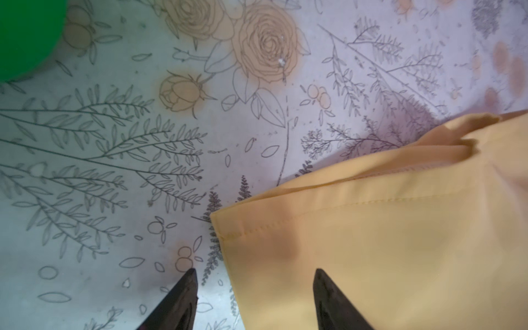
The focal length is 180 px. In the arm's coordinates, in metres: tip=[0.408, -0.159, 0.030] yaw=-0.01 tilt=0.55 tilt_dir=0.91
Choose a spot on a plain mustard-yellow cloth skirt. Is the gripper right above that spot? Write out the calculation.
Plain mustard-yellow cloth skirt: at (409, 220)
Spot straight below the gripper: (251, 265)
Offset right in the image ~ 0.105 m
Offset up in the image ~ 0.018 m
Image right, in the arm's axes = (cos(yaw), sin(yaw)) = (cos(-0.01), sin(-0.01)) = (1.000, -0.010)
Image up, in the arm's axes = (-sin(yaw), cos(yaw)) = (0.010, 1.000)
Move = offset right * image right + offset up * image up = 0.105 * (1.000, -0.010) + 0.018 * (0.010, 1.000) = (0.105, 0.017) m
Goal = tip + move = (0.408, -0.159) + (0.105, 0.017) = (0.513, -0.142) m
Distance to move = sqrt(0.105**2 + 0.017**2) = 0.106 m
Lined up (within 0.02 m)? 0.106 >= 0.02, so no
